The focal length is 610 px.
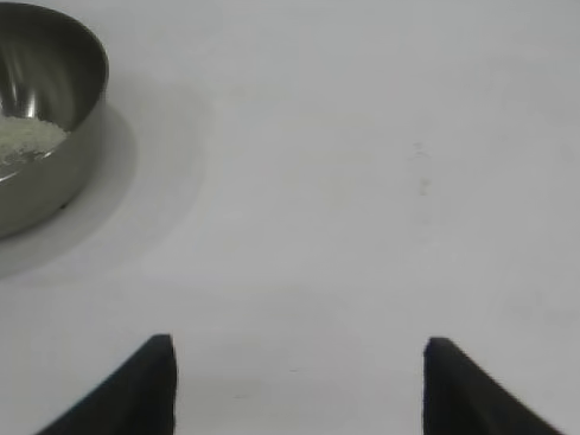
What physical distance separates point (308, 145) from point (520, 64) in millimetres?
226

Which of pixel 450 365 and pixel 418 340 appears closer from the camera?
pixel 450 365

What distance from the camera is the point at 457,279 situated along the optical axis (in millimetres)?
412

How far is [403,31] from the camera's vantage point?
0.614 meters

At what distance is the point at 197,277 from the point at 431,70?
0.999 ft

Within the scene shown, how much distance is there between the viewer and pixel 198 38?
2.028ft

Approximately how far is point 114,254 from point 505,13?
46.2 cm

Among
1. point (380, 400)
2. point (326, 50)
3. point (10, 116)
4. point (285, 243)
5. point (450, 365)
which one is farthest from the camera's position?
point (326, 50)

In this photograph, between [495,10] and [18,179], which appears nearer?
[18,179]

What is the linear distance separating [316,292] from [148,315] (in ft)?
0.365

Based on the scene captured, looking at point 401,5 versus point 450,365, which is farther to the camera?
point 401,5

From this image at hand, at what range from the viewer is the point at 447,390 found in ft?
0.339

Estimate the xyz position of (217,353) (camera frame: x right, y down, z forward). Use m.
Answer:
(-0.045, 0.085, 0.381)

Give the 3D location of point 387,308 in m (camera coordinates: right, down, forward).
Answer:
(0.064, 0.060, 0.399)

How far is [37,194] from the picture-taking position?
413 mm

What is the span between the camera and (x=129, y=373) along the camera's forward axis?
0.332 ft

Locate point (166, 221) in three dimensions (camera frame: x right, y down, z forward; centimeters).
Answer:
(-9.2, 0.3, 45.6)

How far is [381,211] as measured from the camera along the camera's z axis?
0.455 meters

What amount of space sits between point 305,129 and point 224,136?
6.9cm

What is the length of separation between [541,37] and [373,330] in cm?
38.0

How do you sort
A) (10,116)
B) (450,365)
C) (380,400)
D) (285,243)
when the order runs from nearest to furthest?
1. (450,365)
2. (380,400)
3. (285,243)
4. (10,116)

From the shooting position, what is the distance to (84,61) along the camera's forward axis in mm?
487

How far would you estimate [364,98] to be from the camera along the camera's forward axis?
54.4cm
